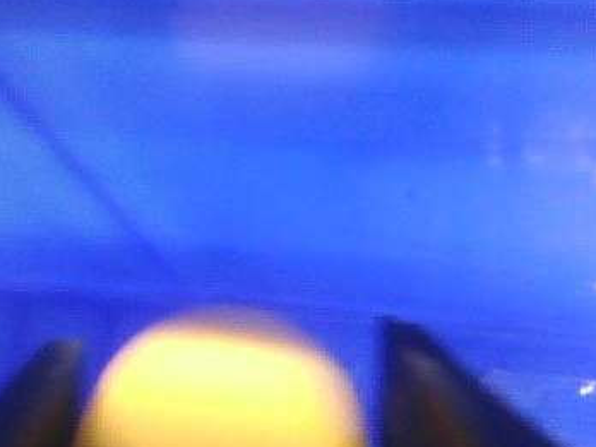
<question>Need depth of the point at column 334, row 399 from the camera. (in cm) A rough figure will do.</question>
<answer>10 cm</answer>
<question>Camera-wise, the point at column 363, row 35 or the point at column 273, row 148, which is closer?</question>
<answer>the point at column 363, row 35</answer>
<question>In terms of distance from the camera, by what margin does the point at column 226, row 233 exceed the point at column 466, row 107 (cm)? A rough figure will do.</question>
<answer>5 cm</answer>
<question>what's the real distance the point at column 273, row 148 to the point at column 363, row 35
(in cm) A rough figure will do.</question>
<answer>3 cm</answer>
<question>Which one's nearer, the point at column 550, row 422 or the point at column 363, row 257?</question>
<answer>the point at column 363, row 257</answer>
